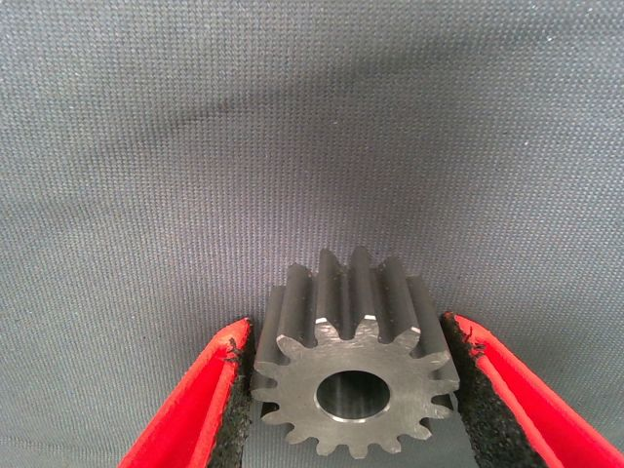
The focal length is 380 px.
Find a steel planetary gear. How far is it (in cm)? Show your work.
Pixel: (354, 366)
Edge pixels: (261, 332), (458, 379)
Size in the image = sqrt((458 - 261)**2 + (379 - 332)**2) = 203 px
Actual size ~ 4.0 cm
Distance from the camera = focal length * actual size / size in the image = 380 * 4.0 / 203 = 7.5 cm
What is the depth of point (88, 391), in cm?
11.1
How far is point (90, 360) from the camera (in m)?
0.10
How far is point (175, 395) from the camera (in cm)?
7.0
